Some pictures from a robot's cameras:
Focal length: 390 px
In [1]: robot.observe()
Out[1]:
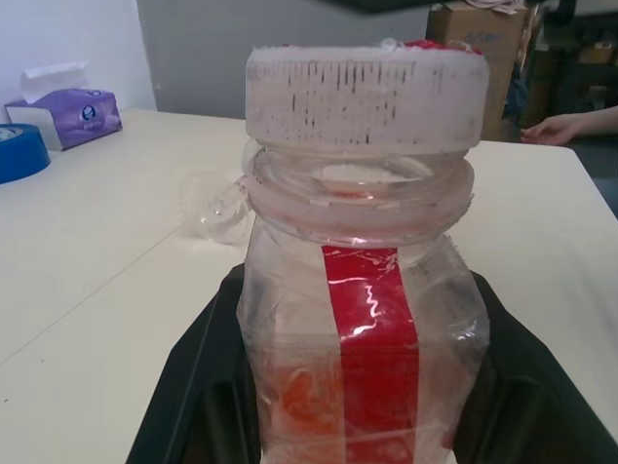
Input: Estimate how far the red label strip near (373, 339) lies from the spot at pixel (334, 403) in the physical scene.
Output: 0.013m.
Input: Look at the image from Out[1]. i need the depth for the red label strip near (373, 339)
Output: 0.057m.
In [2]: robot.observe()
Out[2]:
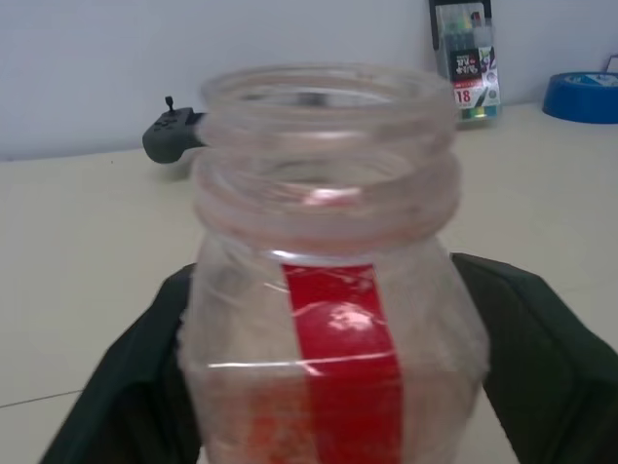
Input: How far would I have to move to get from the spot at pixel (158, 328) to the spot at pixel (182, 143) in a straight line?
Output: 0.340m.
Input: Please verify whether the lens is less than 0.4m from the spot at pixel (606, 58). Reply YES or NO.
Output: NO.
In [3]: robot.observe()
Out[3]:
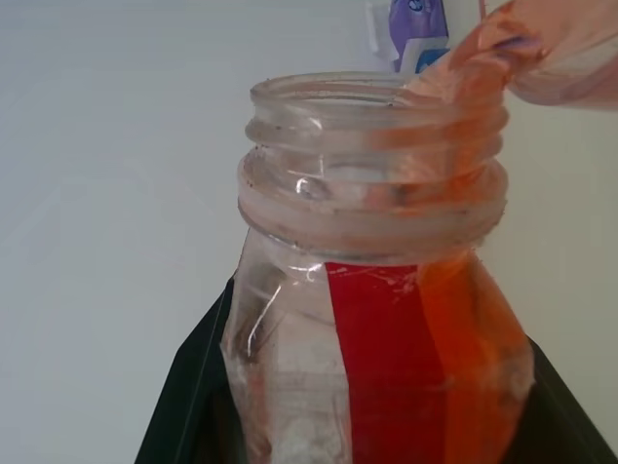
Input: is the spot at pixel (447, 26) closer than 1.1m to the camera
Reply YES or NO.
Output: YES.
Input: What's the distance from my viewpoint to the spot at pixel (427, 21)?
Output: 0.536m.
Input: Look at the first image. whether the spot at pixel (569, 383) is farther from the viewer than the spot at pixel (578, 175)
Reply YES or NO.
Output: NO.
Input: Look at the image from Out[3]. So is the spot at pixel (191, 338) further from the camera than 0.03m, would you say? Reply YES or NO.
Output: YES.
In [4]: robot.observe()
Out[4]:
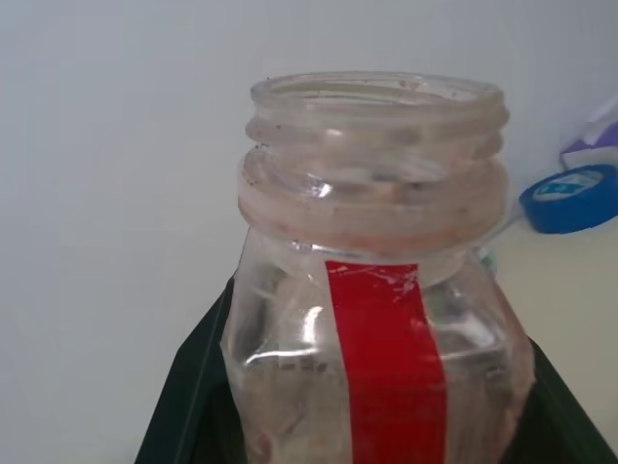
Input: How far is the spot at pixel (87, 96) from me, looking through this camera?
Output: 0.429m.
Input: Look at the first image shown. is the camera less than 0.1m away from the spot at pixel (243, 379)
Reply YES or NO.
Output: YES.
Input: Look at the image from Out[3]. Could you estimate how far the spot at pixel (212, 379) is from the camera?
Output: 0.065m.
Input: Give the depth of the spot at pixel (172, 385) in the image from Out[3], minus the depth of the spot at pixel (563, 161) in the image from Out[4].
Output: -0.536m.
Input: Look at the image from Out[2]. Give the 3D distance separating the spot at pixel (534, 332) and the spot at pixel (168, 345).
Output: 0.062m.
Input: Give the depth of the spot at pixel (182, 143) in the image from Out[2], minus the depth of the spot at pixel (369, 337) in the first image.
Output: 0.319m.
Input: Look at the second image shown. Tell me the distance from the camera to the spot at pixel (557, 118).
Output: 0.531m.
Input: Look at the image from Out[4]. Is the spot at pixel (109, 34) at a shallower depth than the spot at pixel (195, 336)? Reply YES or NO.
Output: NO.
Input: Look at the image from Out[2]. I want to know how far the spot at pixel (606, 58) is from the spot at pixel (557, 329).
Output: 0.725m.
